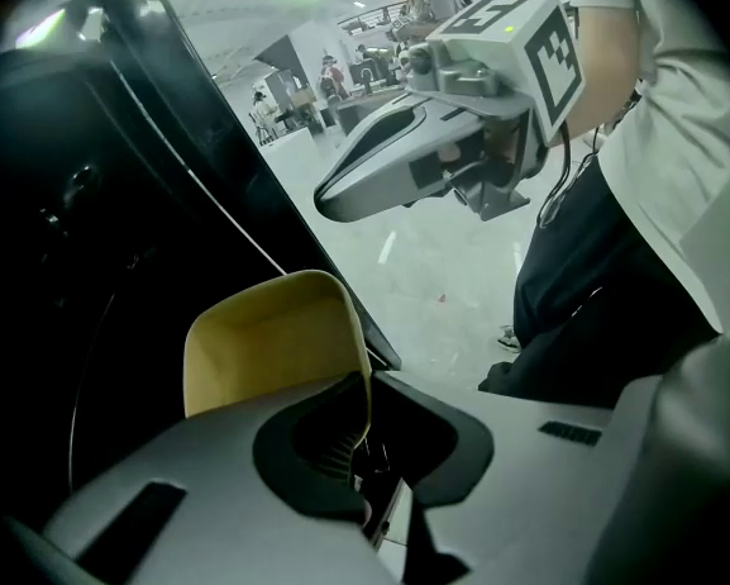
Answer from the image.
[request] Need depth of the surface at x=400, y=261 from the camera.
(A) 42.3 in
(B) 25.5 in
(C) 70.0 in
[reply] A
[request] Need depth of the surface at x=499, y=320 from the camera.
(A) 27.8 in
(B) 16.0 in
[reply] A
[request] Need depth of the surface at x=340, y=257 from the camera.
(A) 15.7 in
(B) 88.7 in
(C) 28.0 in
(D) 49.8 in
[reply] D
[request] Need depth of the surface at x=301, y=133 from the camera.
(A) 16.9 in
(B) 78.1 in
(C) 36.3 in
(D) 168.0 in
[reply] B
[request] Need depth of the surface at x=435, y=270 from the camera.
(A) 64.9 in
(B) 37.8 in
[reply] B
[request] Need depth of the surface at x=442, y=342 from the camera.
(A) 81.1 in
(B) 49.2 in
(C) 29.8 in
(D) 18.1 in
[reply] C
